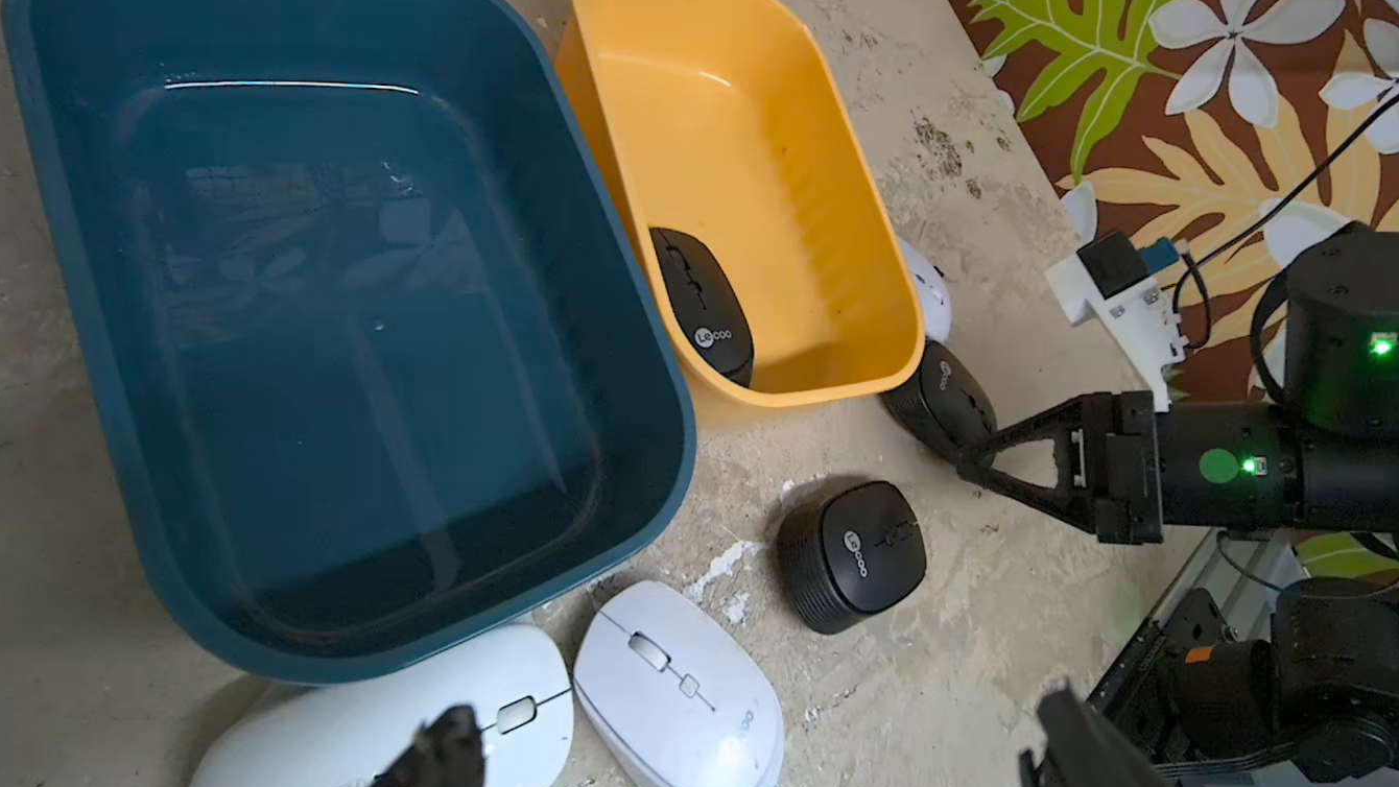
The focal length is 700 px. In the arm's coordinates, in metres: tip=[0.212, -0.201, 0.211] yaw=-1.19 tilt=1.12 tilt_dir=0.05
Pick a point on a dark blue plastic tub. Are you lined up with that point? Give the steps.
Dark blue plastic tub: pixel (388, 389)
Going straight down, the gripper lands at: (447, 783)
Error right in the picture ≈ -0.052 m
Error up in the picture ≈ 0.124 m
Picture right, in the arm's axes = (cos(yaw), sin(yaw)) = (cos(-1.19), sin(-1.19)) = (0.372, -0.928)
Picture up, in the arm's axes = (-sin(yaw), cos(yaw)) = (0.928, 0.372)
Move = error right * picture right + error up * picture up = -0.052 * (0.372, -0.928) + 0.124 * (0.928, 0.372) = (0.096, 0.094) m
New position = tip + move = (0.212, -0.201) + (0.096, 0.094) = (0.308, -0.107) m
Length of the move = sqrt(0.096^2 + 0.094^2) = 0.134 m
Lined up (within 0.02 m)? 0.134 >= 0.02, so no
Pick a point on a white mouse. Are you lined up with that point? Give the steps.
White mouse: pixel (681, 702)
Going straight down, the gripper lands at: (447, 783)
Error right in the picture ≈ 0.072 m
Error up in the picture ≈ 0.025 m
Picture right, in the arm's axes = (cos(yaw), sin(yaw)) = (cos(-1.19), sin(-1.19)) = (0.372, -0.928)
Picture up, in the arm's axes = (-sin(yaw), cos(yaw)) = (0.928, 0.372)
Move = error right * picture right + error up * picture up = 0.072 * (0.372, -0.928) + 0.025 * (0.928, 0.372) = (0.050, -0.058) m
New position = tip + move = (0.212, -0.201) + (0.050, -0.058) = (0.262, -0.259) m
Length of the move = sqrt(0.050^2 + (-0.058)^2) = 0.077 m
Lined up (within 0.02 m)? 0.077 >= 0.02, so no
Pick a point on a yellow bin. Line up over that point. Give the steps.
Yellow bin: pixel (694, 76)
Going straight down, the gripper lands at: (447, 783)
Error right in the picture ≈ 0.061 m
Error up in the picture ≈ 0.360 m
Picture right, in the arm's axes = (cos(yaw), sin(yaw)) = (cos(-1.19), sin(-1.19)) = (0.372, -0.928)
Picture up, in the arm's axes = (-sin(yaw), cos(yaw)) = (0.928, 0.372)
Move = error right * picture right + error up * picture up = 0.061 * (0.372, -0.928) + 0.360 * (0.928, 0.372) = (0.357, 0.077) m
New position = tip + move = (0.212, -0.201) + (0.357, 0.077) = (0.569, -0.124) m
Length of the move = sqrt(0.357^2 + 0.077^2) = 0.365 m
Lined up before moving (within 0.02 m)? 0.365 >= 0.02, so no
